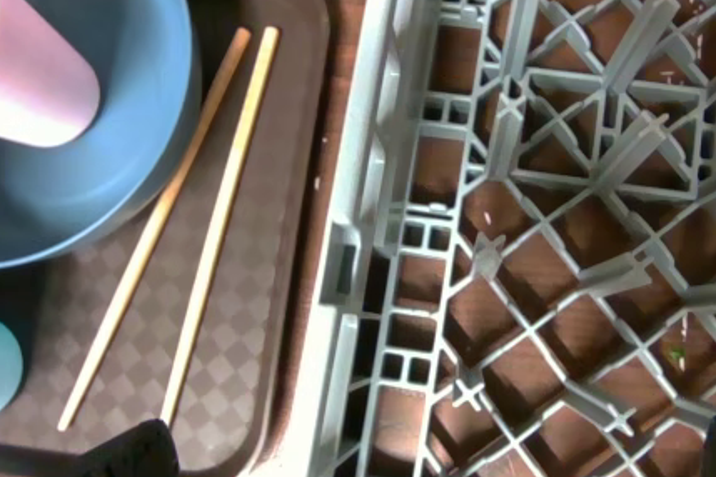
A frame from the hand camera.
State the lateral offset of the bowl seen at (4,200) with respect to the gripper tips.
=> About 24.1 centimeters to the left.
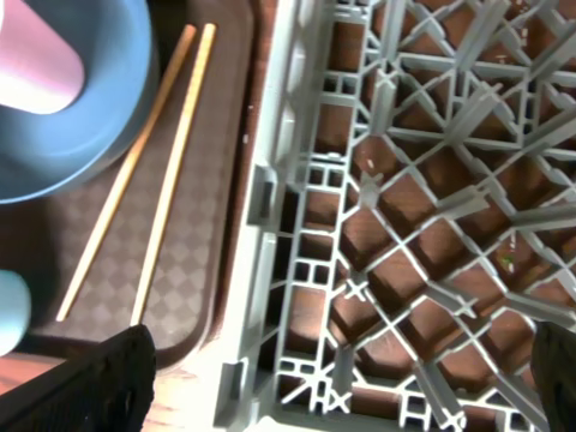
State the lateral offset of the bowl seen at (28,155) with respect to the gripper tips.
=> About 23.6 centimeters to the left.
